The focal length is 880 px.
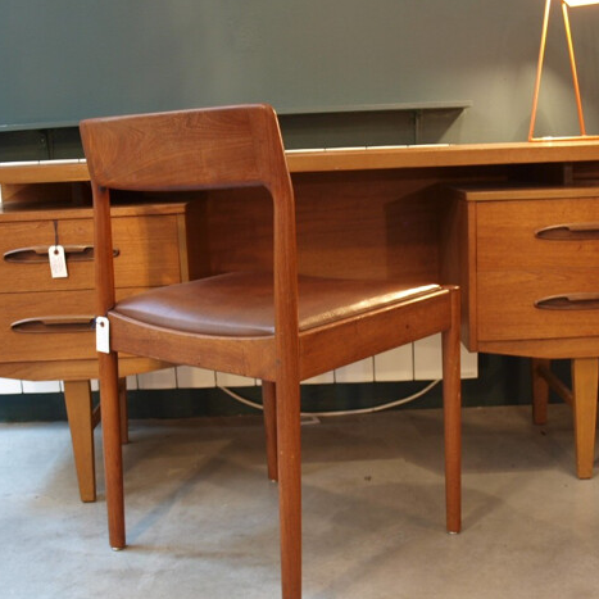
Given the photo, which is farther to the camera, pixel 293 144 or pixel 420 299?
pixel 293 144

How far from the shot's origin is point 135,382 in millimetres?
2281

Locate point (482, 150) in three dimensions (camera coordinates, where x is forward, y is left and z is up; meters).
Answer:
(1.61, -0.34, 0.27)

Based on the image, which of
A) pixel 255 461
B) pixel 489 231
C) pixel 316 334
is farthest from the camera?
pixel 255 461

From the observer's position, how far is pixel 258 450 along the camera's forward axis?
209cm

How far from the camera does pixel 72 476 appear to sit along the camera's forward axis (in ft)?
6.52

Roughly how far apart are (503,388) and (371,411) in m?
0.36

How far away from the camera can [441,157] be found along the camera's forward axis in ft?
5.26

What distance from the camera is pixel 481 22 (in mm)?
2204

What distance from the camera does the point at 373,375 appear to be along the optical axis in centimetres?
224

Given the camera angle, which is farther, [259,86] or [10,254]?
[259,86]

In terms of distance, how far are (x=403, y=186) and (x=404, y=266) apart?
188mm

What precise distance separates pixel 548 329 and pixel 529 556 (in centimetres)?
44

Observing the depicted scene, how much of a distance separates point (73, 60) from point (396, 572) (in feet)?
4.90

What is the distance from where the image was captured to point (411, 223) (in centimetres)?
208

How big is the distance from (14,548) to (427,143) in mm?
1345

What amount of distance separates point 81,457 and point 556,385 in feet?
3.50

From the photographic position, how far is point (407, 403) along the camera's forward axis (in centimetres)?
237

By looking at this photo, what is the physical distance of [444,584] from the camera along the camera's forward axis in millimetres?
1412

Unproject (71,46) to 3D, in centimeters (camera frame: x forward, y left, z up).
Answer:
(224, 56, 63)

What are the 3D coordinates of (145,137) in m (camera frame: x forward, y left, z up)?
(1.34, 0.23, 0.24)

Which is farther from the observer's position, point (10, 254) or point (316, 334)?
point (10, 254)

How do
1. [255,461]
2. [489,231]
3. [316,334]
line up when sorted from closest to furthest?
[316,334]
[489,231]
[255,461]
